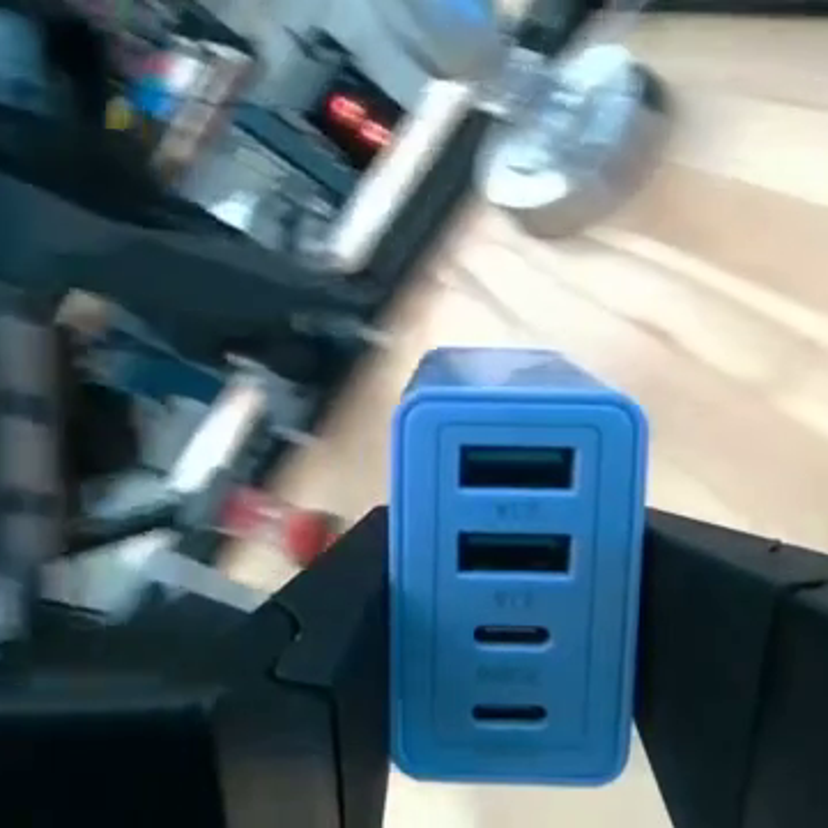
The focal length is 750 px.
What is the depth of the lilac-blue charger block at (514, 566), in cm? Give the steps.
Actual size ≈ 2.8 cm
Edges: (389, 561), (639, 571)
Size in pixels = √((639 − 389)² + (571 − 561)²) = 250 px
Distance from the camera = focal length × actual size / size in pixels = 750 × 2.8 / 250 = 8.4 cm
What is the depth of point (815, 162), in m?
0.366
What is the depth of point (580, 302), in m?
0.455
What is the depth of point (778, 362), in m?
0.338
